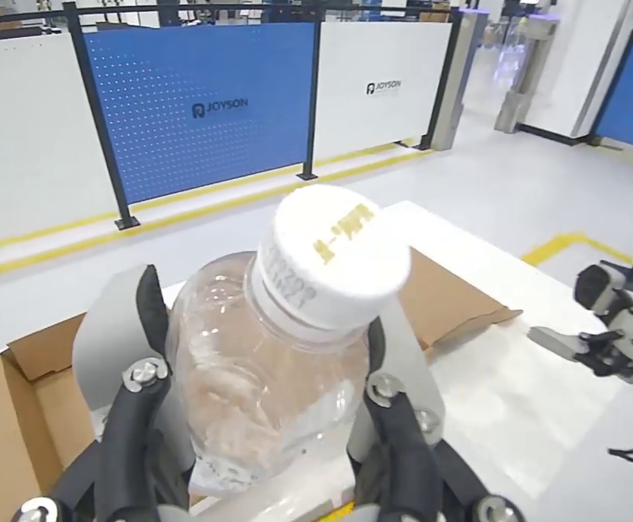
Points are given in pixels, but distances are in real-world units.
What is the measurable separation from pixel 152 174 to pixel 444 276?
6.850ft

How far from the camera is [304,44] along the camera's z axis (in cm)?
258.8

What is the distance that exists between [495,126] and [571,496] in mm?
4506

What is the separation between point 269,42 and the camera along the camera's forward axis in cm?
240.7

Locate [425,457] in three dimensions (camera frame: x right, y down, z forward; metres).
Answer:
(0.024, 0.042, 0.076)

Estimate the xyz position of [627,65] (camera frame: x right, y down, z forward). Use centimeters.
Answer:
(320.8, -201.8, 400.0)

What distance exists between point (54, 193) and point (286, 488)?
87.37 inches

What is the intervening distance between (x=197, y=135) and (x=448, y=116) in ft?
8.687

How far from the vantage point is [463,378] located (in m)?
0.555

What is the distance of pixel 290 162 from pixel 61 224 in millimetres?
1711

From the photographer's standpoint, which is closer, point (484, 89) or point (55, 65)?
point (55, 65)

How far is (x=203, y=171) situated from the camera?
8.262 feet

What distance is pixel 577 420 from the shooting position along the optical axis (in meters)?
0.512

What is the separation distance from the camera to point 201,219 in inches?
94.29

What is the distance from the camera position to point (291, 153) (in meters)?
2.966

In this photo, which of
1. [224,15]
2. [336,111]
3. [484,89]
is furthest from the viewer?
[484,89]

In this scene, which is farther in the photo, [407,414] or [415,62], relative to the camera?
[415,62]

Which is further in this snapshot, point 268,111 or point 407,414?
point 268,111

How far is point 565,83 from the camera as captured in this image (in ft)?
13.713

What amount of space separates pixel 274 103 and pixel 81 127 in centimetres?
127.3

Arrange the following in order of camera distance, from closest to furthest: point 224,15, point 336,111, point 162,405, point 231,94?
point 162,405
point 224,15
point 231,94
point 336,111

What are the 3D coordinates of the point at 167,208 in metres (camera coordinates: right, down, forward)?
(-1.033, -0.369, 2.478)

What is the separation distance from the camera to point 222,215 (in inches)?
96.42
